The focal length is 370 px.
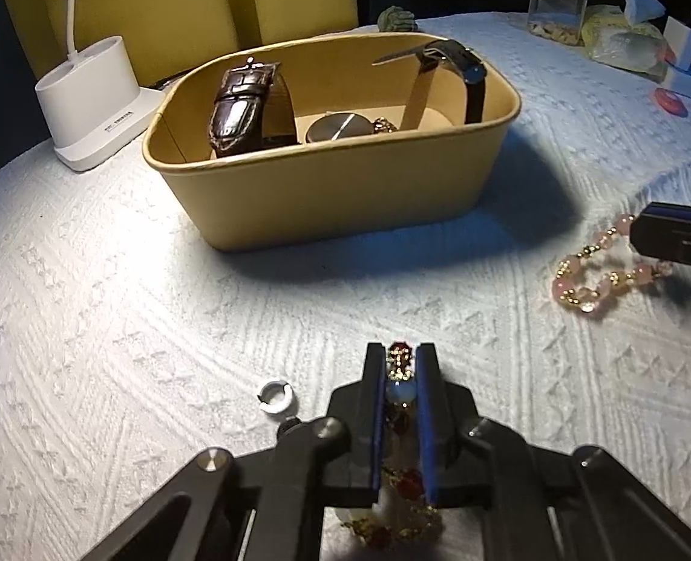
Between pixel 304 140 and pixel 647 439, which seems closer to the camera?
pixel 647 439

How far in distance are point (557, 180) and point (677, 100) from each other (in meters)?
0.252

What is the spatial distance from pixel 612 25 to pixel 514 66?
0.148 metres

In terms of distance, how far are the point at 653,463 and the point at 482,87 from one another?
0.168m

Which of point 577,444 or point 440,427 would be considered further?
point 577,444

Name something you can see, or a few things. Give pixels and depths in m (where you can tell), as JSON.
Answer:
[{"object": "tan box", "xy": [340, 210], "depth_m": 0.150}, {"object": "small white ring", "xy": [275, 395]}, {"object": "black-strap watch", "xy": [461, 71], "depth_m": 0.121}, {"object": "brown-strap watch", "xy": [244, 107], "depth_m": 0.124}]

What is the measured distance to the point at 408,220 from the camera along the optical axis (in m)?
0.163

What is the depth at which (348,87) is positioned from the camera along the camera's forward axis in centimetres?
20.9

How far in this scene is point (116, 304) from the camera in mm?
156

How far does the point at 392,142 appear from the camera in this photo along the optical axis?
119mm

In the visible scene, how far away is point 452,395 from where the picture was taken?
0.092 meters

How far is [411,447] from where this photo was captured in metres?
0.110

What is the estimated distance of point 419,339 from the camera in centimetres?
13.6

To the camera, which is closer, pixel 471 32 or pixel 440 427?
pixel 440 427

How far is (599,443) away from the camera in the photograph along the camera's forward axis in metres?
0.103

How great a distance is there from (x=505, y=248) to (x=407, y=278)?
49 mm

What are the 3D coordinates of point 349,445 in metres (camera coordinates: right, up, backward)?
(0.000, -0.038, -0.081)

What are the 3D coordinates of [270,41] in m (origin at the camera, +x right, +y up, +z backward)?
(-0.089, 0.252, -0.333)
